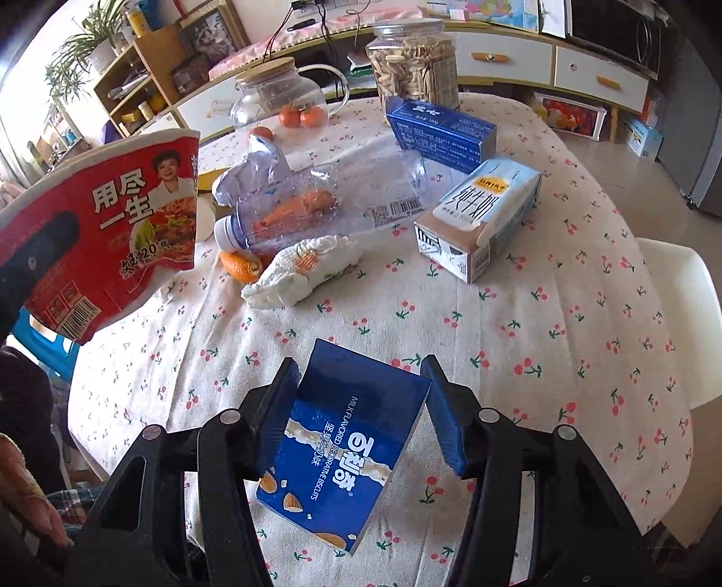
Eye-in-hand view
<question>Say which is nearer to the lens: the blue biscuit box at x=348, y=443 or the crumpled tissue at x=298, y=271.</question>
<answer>The nearer one is the blue biscuit box.</answer>
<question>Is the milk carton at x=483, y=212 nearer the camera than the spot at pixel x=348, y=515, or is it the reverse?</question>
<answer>It looks like the spot at pixel x=348, y=515 is nearer.</answer>
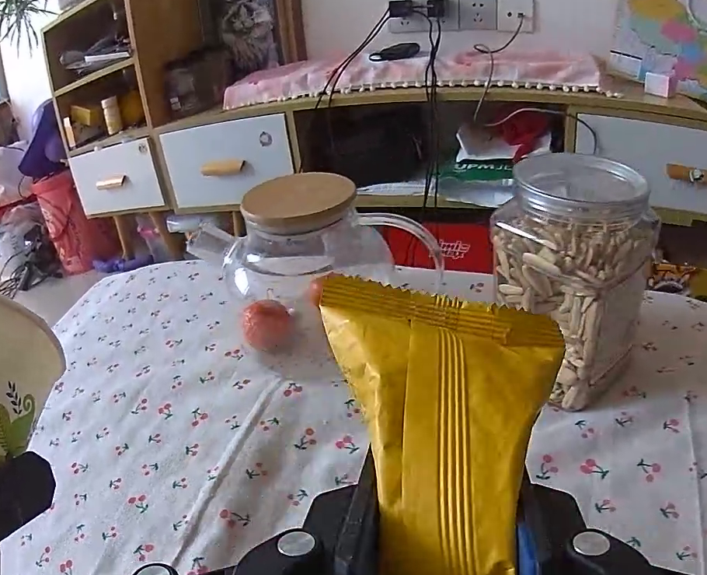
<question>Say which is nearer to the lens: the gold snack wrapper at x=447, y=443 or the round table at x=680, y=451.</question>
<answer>The nearer one is the gold snack wrapper.</answer>
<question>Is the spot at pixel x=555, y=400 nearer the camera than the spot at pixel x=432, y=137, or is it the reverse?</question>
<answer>It looks like the spot at pixel x=555, y=400 is nearer.</answer>
